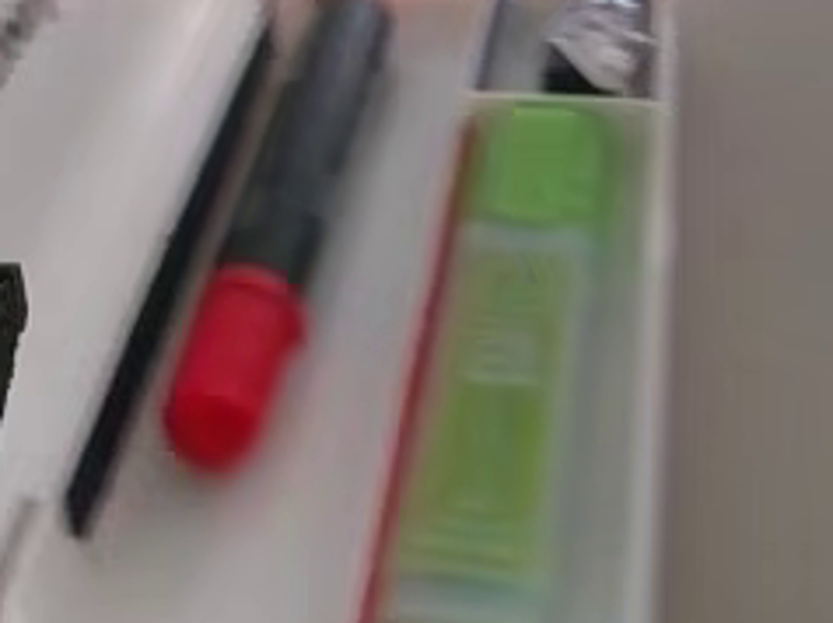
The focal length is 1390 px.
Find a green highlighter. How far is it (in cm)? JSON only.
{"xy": [474, 561], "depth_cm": 19.3}
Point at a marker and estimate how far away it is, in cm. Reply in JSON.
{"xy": [246, 323], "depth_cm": 23.1}
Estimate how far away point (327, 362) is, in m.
0.23
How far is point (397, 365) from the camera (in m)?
0.23
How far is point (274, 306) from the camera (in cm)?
23.5
